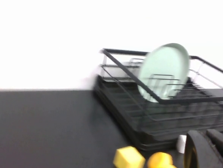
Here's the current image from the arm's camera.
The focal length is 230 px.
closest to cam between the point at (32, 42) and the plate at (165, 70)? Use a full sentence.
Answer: Between the point at (32, 42) and the plate at (165, 70), the one that comes first in depth is the point at (32, 42).
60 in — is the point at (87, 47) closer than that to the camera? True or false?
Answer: True.
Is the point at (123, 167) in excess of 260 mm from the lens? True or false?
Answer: True.
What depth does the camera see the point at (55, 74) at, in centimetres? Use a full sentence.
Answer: Along the camera's viewing axis, the point at (55, 74) is 67.1 cm out.
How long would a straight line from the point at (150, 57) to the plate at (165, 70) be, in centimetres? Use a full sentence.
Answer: The straight-line distance between the point at (150, 57) and the plate at (165, 70) is 8.7 cm.
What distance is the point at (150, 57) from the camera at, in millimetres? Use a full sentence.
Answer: The point at (150, 57) has a depth from the camera of 708 mm.
